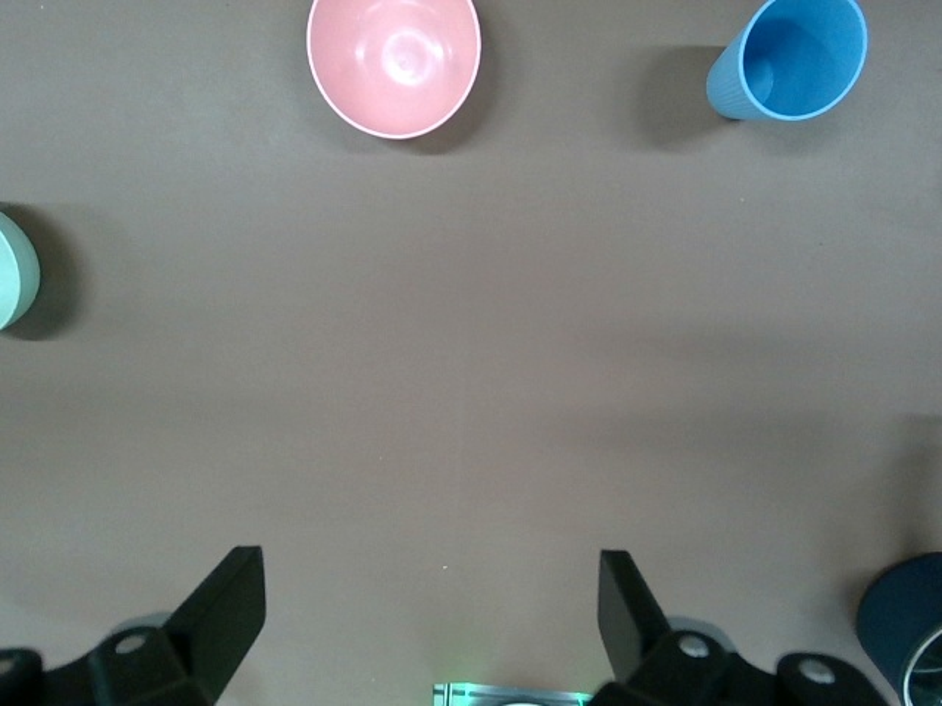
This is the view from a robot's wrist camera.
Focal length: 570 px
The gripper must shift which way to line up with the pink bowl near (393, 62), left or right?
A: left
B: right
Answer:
A: left
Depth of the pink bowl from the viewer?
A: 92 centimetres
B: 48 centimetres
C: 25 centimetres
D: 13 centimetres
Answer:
B: 48 centimetres
